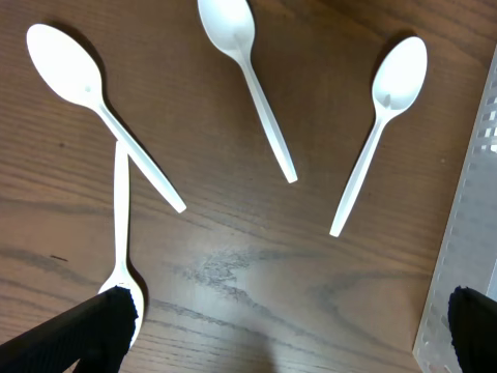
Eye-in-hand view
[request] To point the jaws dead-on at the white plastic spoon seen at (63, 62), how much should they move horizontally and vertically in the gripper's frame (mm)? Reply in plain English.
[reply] To center the white plastic spoon seen at (63, 62) on the tool axis, the gripper moves 167 millimetres to the left and 46 millimetres up.
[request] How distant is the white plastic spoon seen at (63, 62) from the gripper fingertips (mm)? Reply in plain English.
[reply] About 258 millimetres from the white plastic spoon seen at (63, 62).
